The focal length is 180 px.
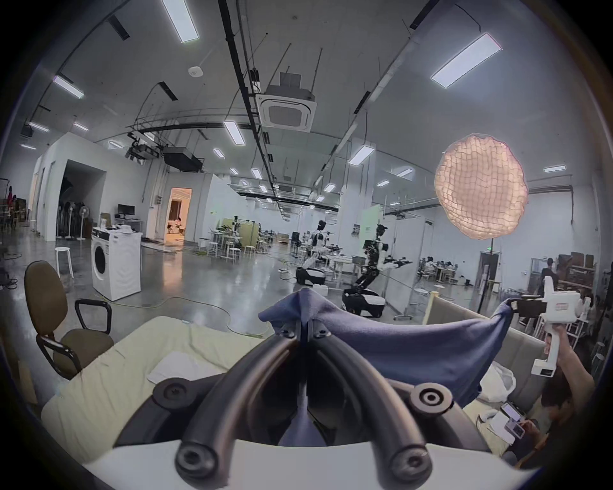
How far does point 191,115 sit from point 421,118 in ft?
25.749

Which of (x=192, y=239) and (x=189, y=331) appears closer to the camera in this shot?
(x=189, y=331)

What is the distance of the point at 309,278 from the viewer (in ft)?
13.335

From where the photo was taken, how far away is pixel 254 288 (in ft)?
11.115

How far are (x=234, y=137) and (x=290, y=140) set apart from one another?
137.57 inches

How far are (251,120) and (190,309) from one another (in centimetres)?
405.9

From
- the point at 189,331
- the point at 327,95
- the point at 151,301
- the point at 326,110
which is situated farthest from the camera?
the point at 326,110

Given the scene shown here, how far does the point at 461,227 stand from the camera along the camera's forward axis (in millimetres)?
1172

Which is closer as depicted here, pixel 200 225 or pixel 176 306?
pixel 176 306

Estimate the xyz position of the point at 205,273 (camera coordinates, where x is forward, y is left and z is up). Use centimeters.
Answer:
(361.9, 226.1, -62.4)

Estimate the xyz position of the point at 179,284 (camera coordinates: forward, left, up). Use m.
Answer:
(2.629, 2.228, -0.680)

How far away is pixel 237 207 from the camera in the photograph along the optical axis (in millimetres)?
7134

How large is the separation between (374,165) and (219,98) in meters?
6.054

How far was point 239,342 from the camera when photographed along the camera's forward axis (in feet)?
2.973

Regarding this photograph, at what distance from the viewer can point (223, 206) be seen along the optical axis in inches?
269.21

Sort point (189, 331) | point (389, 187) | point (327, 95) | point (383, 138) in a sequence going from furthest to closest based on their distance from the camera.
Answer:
point (389, 187)
point (383, 138)
point (327, 95)
point (189, 331)

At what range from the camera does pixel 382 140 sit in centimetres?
564.0

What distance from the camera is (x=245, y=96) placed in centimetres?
252.5

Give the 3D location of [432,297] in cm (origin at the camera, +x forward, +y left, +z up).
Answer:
(117.3, -99.5, -40.8)

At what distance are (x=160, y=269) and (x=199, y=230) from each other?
348.8 cm

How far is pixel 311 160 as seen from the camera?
7935 mm

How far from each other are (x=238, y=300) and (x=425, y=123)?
669.7 centimetres

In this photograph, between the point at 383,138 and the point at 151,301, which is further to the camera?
the point at 383,138
